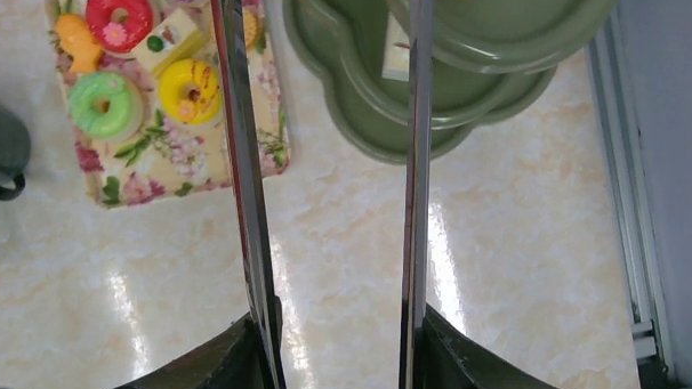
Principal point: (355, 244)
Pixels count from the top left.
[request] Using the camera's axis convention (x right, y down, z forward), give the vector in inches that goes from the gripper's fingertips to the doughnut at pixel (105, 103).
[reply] -9.6, -6.3, 11.5
